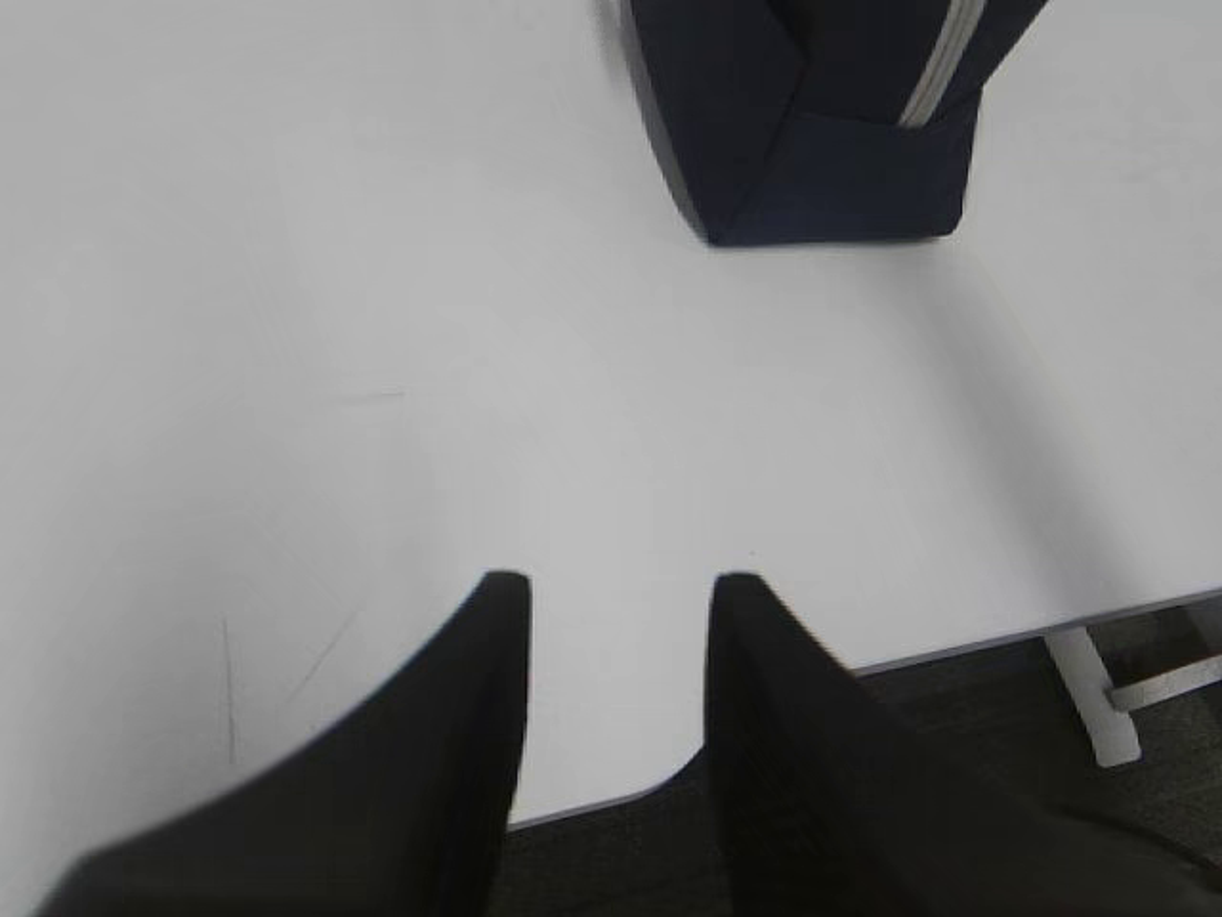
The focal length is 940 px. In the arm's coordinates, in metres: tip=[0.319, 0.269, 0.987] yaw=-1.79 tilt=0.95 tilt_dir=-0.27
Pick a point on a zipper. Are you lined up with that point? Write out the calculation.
Zipper: at (940, 58)
Spot straight below the gripper: (559, 902)
Error right in the image ≈ 0.137 m
Error up in the image ≈ 0.297 m
Image right, in the arm's axes = (cos(yaw), sin(yaw)) = (cos(-1.79), sin(-1.79)) = (-0.217, -0.976)
Image up, in the arm's axes = (-sin(yaw), cos(yaw)) = (0.976, -0.217)
Move = error right × image right + error up × image up = 0.137 × (-0.217, -0.976) + 0.297 × (0.976, -0.217) = (0.260, -0.198) m
Goal = tip + move = (0.319, 0.269) + (0.260, -0.198) = (0.579, 0.071) m
Length of the move = √(0.260² + (-0.198)²) = 0.327 m
Lined up (within 0.02 m)? 0.327 ≥ 0.02, so no
